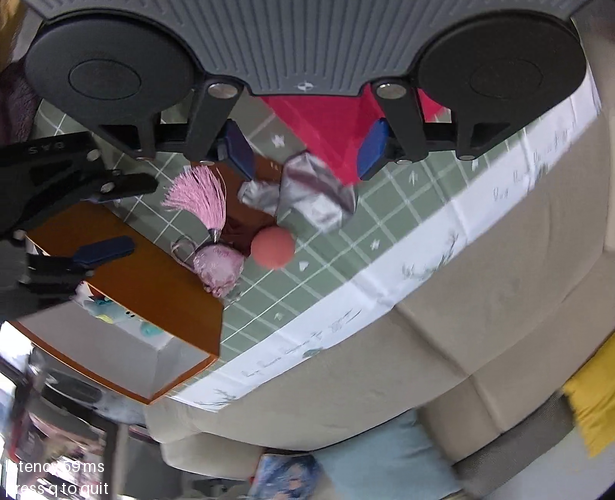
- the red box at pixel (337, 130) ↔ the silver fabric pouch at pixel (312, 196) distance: 5 inches.
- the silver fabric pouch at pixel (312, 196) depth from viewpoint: 11 inches.
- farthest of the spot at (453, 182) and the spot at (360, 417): The spot at (360, 417).
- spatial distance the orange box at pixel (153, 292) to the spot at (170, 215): 4 inches.
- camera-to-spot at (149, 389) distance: 15 inches.
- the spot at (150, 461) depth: 55 inches.
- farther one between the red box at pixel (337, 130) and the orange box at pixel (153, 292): The orange box.
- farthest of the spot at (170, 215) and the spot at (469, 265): The spot at (469, 265).
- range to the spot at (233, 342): 18 inches.
